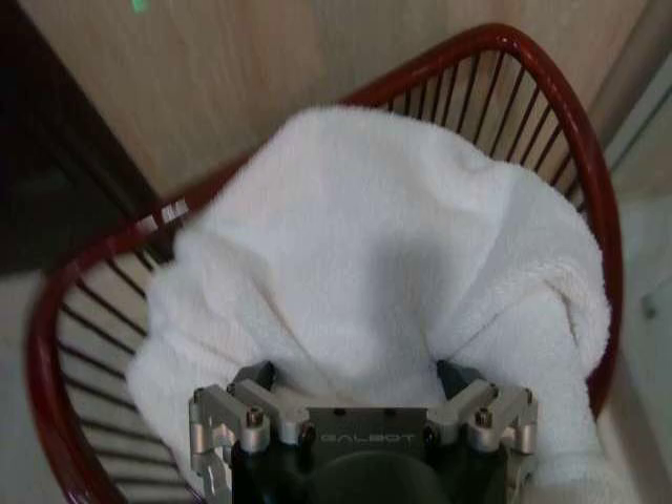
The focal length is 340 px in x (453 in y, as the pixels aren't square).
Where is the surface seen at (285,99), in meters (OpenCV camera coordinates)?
(-0.052, -0.115, 0.322)

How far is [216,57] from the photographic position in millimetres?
289

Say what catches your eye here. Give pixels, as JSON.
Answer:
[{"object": "towel", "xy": [369, 240]}]

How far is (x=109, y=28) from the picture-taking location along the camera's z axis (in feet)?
0.860

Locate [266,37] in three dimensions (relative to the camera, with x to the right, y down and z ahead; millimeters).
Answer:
(-62, -140, 282)

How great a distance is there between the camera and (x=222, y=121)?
1.087ft

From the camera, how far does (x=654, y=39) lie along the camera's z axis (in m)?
0.313

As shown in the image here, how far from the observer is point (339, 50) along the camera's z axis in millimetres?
295

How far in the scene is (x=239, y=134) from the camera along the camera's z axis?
34.3 cm

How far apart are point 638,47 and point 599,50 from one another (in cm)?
3.3

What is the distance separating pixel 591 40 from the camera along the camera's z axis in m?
0.325

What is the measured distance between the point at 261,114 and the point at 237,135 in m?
0.034

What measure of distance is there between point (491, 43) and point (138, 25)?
28.3cm

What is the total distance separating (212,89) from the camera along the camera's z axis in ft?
1.011

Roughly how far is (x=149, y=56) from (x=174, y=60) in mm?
20
